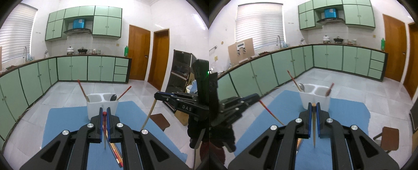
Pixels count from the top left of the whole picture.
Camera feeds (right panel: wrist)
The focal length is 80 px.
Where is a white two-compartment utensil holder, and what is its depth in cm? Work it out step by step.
Pixel: (315, 97)
Edge pixels: (299, 95), (330, 98)
Span in the image = sqrt((330 - 299)^2 + (98 - 95)^2) = 31 px
Physical span: about 14.2 cm
Depth = focal length * physical span / span in the image = 80 * 14.2 / 31 = 36.6 cm
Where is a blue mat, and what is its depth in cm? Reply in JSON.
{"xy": [346, 115], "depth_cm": 36.6}
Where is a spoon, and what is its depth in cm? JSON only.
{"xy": [302, 87], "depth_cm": 39.1}
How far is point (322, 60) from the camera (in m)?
2.288
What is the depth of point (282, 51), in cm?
143.5
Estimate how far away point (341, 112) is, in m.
0.388
